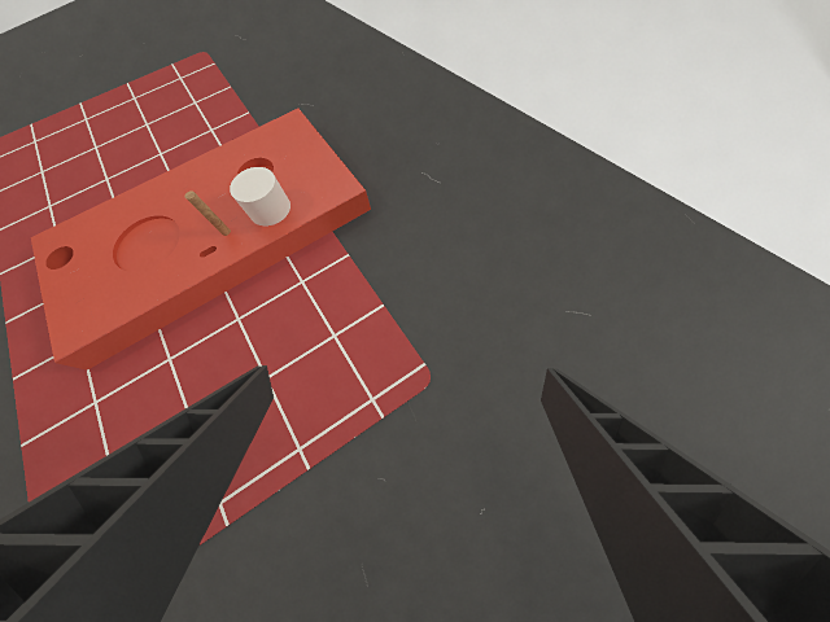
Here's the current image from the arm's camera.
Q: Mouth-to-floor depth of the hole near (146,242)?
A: approx. 3mm
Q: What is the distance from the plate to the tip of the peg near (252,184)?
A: approx. 23mm
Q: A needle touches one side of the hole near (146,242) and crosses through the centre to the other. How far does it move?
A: approx. 45mm
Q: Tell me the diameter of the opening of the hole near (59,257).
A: approx. 18mm
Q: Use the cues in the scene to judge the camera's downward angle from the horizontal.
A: approx. 67 degrees
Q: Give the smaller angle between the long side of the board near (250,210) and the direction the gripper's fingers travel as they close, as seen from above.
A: approx. 34 degrees
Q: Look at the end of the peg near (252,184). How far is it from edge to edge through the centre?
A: approx. 28mm
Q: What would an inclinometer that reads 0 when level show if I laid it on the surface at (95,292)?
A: approx. 0 degrees
